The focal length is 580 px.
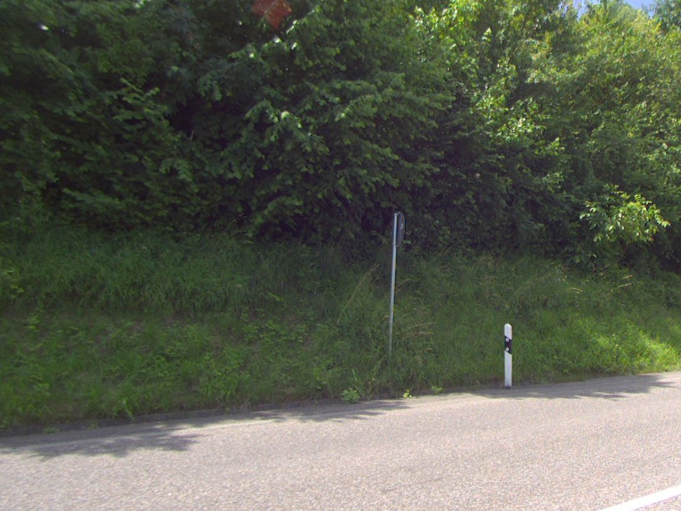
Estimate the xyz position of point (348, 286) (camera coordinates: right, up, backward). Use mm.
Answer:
(166, -553, -10801)

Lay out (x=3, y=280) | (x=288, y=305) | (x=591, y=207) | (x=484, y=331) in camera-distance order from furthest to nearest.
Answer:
(x=591, y=207), (x=484, y=331), (x=288, y=305), (x=3, y=280)

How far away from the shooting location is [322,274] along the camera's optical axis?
11.3 meters

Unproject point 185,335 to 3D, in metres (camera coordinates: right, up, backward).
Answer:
(-2.18, -1.11, -8.62)

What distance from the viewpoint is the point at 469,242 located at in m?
14.9

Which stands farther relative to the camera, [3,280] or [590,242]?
[590,242]

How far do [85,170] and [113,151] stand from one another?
0.55m

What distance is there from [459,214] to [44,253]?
894 centimetres

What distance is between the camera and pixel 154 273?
30.2ft

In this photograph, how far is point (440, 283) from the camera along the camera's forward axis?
40.0 ft

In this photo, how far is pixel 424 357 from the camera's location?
1007 centimetres

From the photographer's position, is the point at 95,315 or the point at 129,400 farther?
the point at 95,315

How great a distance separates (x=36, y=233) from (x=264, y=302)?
3430mm

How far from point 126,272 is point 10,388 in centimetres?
232

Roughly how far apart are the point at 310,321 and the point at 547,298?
6369 millimetres

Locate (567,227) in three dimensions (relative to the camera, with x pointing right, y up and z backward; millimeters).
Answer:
(6262, 755, -15584)

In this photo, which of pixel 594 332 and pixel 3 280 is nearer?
pixel 3 280

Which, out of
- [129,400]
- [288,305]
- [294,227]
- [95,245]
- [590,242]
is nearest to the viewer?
[129,400]

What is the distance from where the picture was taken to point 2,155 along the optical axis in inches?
373

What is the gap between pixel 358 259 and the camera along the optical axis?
1246 cm

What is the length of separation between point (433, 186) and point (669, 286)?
29.2ft

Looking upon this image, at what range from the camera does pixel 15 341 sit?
7.78 meters

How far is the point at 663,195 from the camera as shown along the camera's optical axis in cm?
1638
